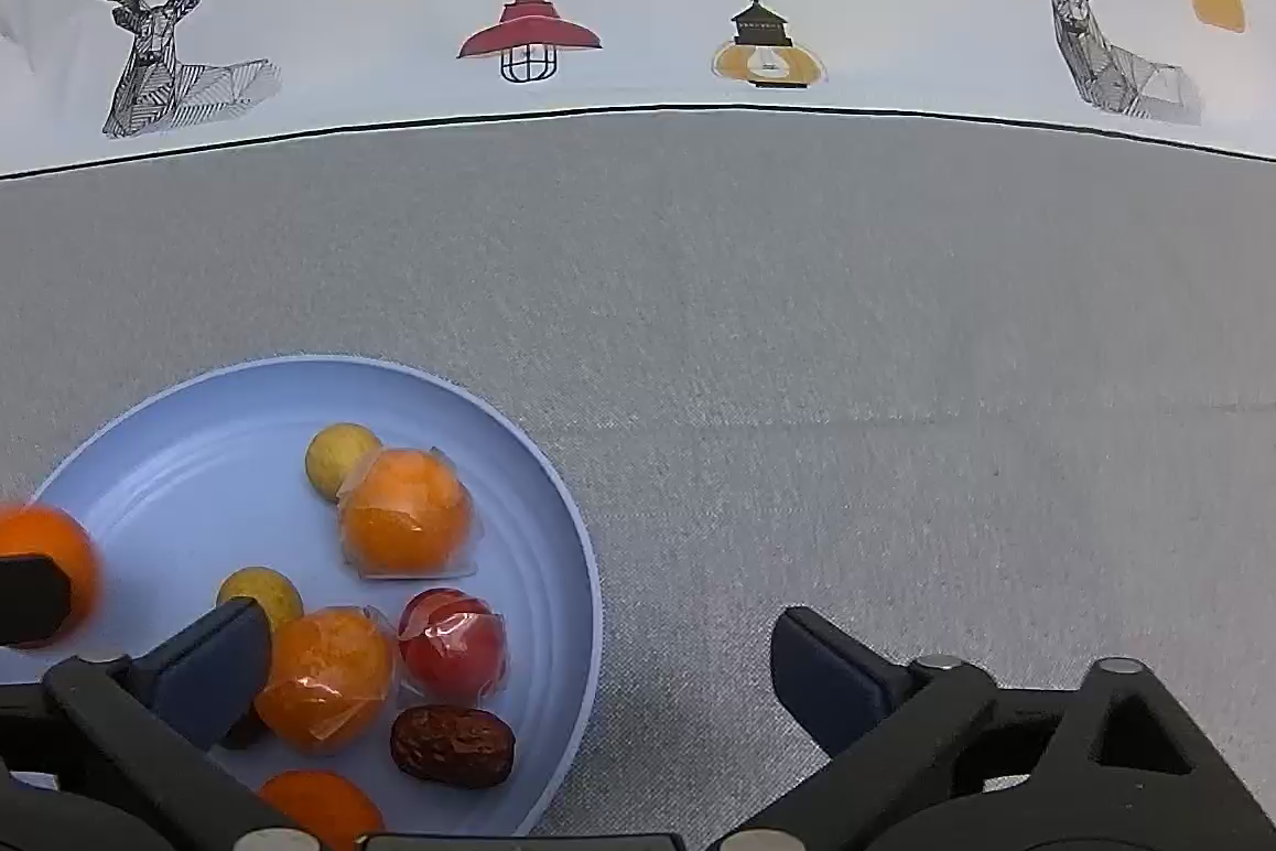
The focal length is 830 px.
Q: 0.041 m of clearance, enough for the red fruit seen at (452, 636)? (Y/N)
A: Y
Q: Tell me how far into the scene the blue plate sits, measured from the camera. Answer in a sentence.
A: Looking through the camera, the blue plate is about 0.274 m away.
Q: Check which of the small yellow fruit seen at (342, 448) and the red fruit seen at (452, 636) is farther from the camera. Answer in a sentence.
A: Seen from the camera, of the small yellow fruit seen at (342, 448) and the red fruit seen at (452, 636) the further one is the small yellow fruit.
